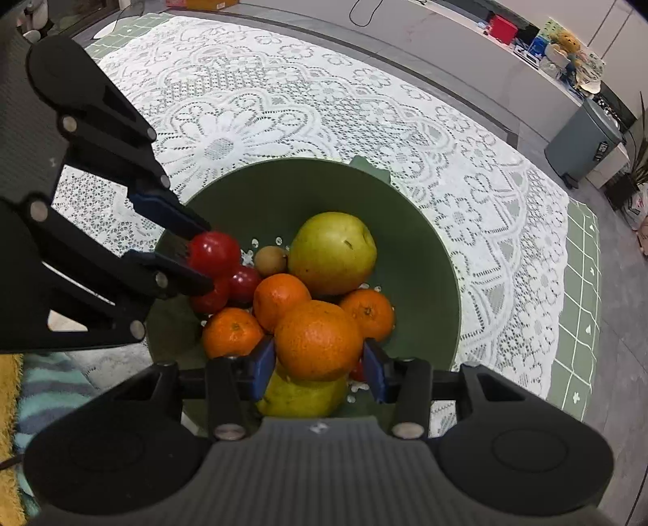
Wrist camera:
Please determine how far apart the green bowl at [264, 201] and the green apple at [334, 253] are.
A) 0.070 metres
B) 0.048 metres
A)
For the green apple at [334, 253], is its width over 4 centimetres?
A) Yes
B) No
A)
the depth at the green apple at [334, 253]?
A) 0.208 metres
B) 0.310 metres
A)
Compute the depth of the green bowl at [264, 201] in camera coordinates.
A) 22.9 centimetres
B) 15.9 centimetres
A)
